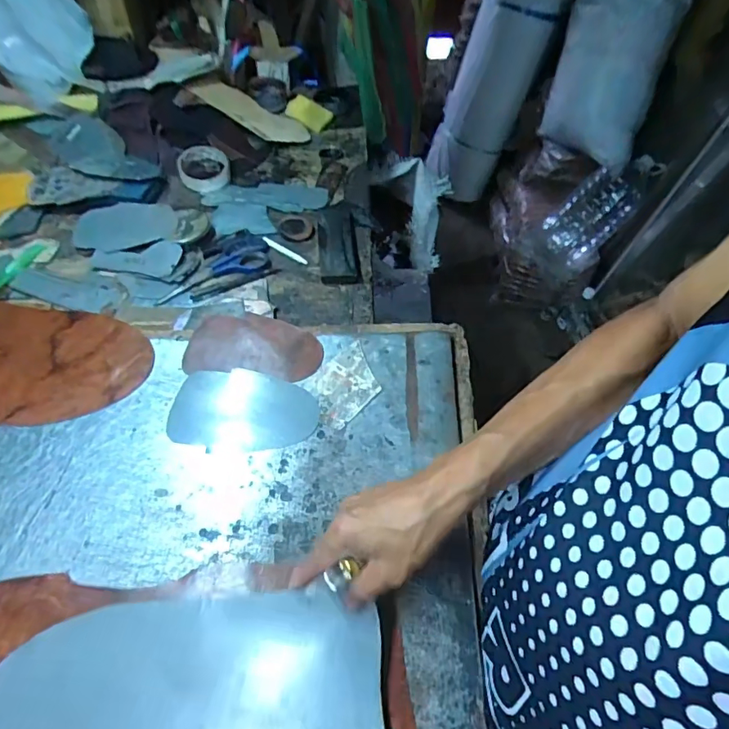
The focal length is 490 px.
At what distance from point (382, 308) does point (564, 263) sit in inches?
31.34

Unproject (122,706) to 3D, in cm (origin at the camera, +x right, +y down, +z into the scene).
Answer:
(-18.9, 26.8, 38.4)

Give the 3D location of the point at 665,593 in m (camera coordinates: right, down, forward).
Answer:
(0.134, 0.102, 0.218)

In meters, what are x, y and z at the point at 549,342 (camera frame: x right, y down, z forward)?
(0.657, -0.077, 1.738)

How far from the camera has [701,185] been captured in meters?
1.468

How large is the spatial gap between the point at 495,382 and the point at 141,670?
4.895ft

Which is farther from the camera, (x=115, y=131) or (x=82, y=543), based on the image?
(x=115, y=131)

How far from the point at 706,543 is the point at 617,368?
179 mm

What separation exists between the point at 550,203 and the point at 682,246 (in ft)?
1.514

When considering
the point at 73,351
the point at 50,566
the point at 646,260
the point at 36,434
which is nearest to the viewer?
the point at 50,566

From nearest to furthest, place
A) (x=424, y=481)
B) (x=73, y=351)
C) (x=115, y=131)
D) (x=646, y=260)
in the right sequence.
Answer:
(x=424, y=481) < (x=73, y=351) < (x=115, y=131) < (x=646, y=260)

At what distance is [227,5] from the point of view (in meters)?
0.935

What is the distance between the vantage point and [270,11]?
122.7 centimetres

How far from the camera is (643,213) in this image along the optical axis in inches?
61.96

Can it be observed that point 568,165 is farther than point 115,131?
Yes

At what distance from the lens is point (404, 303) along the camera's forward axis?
1257mm

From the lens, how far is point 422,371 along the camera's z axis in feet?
1.833

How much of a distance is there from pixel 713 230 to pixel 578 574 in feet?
5.880

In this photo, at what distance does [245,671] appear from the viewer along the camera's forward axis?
393 millimetres

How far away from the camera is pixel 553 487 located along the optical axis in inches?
13.37

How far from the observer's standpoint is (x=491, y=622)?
1.147 feet

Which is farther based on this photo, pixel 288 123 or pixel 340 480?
pixel 288 123

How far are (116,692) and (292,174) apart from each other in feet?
2.590
